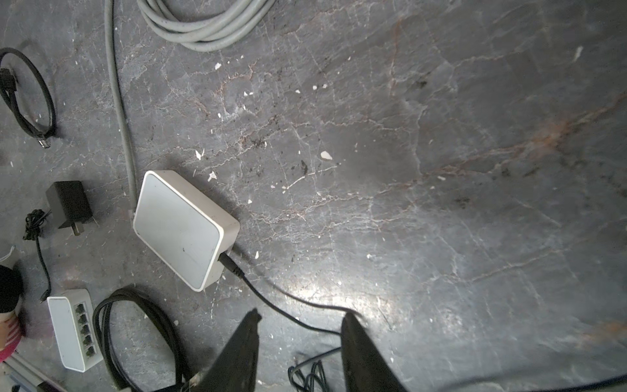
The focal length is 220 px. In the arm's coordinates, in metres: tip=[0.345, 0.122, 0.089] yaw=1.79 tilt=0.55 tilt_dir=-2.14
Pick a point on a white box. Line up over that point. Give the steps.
White box: at (183, 227)
Where the gripper would land: (339, 258)
Error right in the image ~ -0.136 m
Error up in the image ~ 0.016 m
Image right, in the arm's axes = (cos(yaw), sin(yaw)) = (cos(1.79), sin(1.79)) = (-0.217, 0.976)
Image up, in the arm's axes = (-sin(yaw), cos(yaw)) = (-0.976, -0.217)
Move = error right * image right + error up * image up = -0.136 * (-0.217, 0.976) + 0.016 * (-0.976, -0.217) = (0.014, -0.136) m
Target = tip + move = (0.345, 0.122) + (0.014, -0.136) = (0.359, -0.014) m
Distance to move = sqrt(0.014**2 + (-0.136)**2) = 0.137 m
Lined up to begin with (within 0.02 m)? 0.137 >= 0.02, so no
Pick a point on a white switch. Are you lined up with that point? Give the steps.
White switch: at (72, 329)
Where the gripper would land: (339, 258)
Error right in the image ~ -0.374 m
Error up in the image ~ -0.143 m
Image right, in the arm's axes = (cos(yaw), sin(yaw)) = (cos(1.79), sin(1.79)) = (-0.217, 0.976)
Image up, in the arm's axes = (-sin(yaw), cos(yaw)) = (-0.976, -0.217)
Move = error right * image right + error up * image up = -0.374 * (-0.217, 0.976) + (-0.143) * (-0.976, -0.217) = (0.221, -0.334) m
Target = tip + move = (0.345, 0.122) + (0.221, -0.334) = (0.566, -0.212) m
Distance to move = sqrt(0.221**2 + (-0.334)**2) = 0.400 m
Lined up (within 0.02 m)? 0.400 >= 0.02, so no
